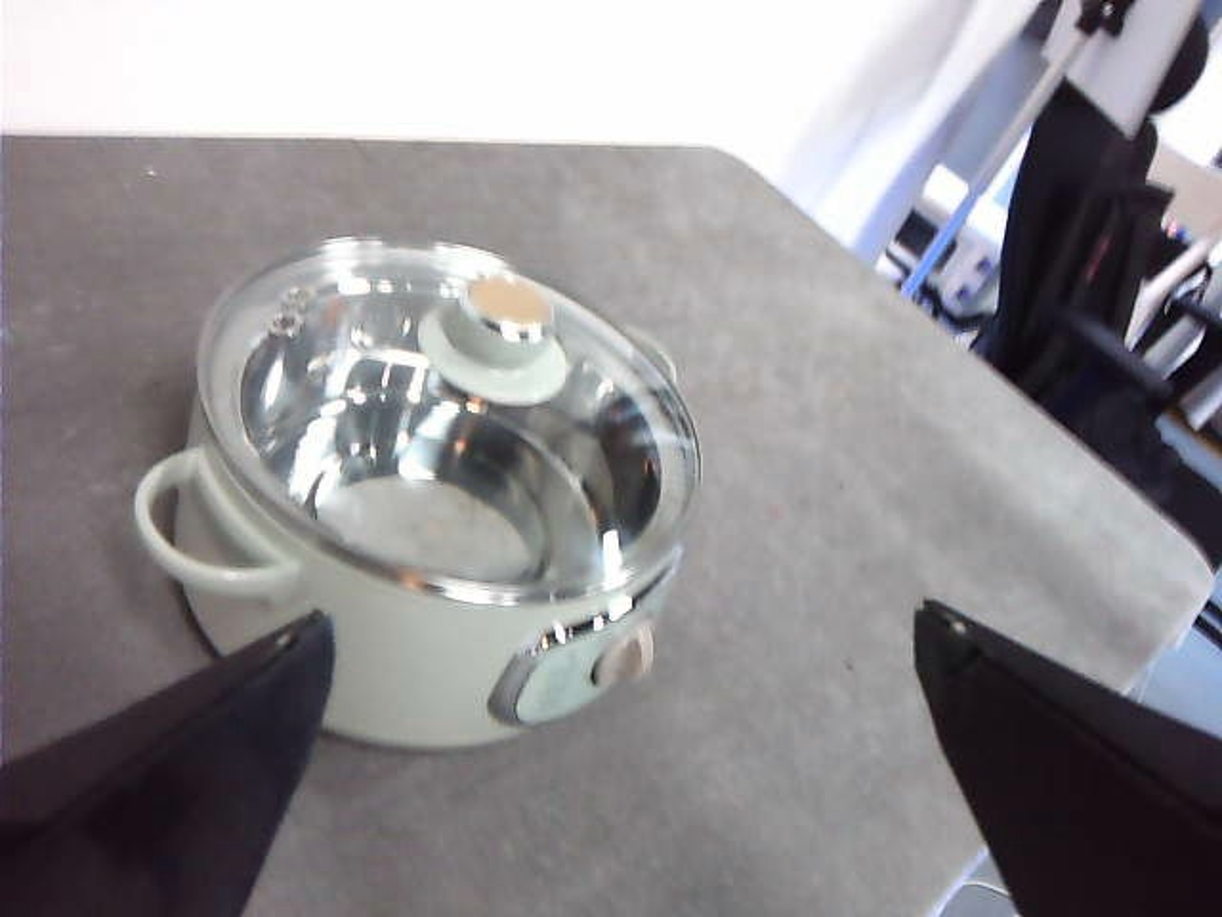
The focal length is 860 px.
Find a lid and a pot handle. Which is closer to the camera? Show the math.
Lid: at (440, 459), depth ≈ 53.9 cm
Pot handle: at (270, 581), depth ≈ 33.3 cm
Depths: 33.3 < 53.9
Closer to the camera: pot handle
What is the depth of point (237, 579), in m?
0.329
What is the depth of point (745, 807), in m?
0.477
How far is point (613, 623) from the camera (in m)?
0.382
